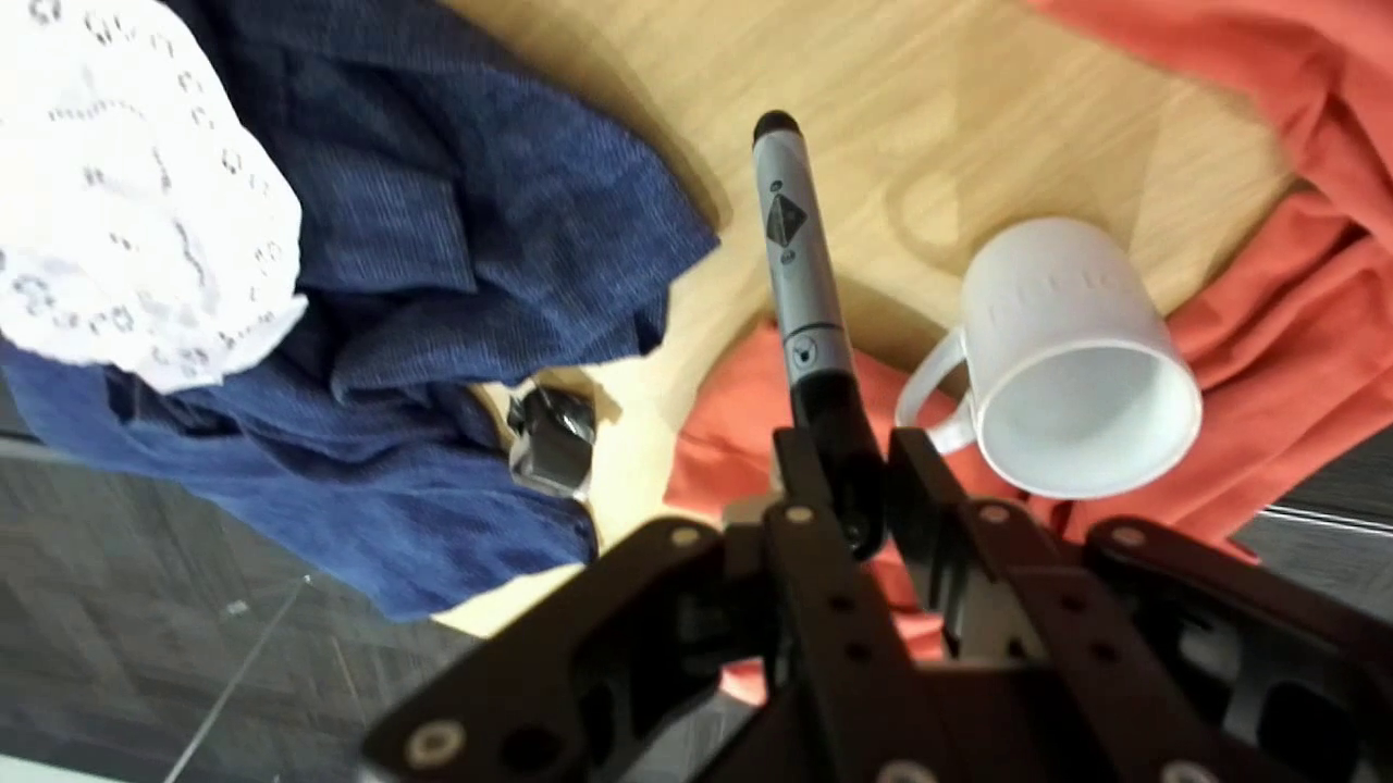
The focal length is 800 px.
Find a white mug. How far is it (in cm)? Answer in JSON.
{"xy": [1055, 293], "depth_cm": 35.0}
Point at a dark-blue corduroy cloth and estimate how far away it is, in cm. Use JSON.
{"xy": [382, 230], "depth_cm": 43.8}
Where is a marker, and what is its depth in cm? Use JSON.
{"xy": [802, 240], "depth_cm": 21.5}
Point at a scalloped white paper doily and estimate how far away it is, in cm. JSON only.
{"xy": [143, 206], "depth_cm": 40.2}
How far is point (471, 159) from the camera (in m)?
0.45
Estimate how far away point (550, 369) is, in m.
0.54
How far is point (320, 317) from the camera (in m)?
0.49
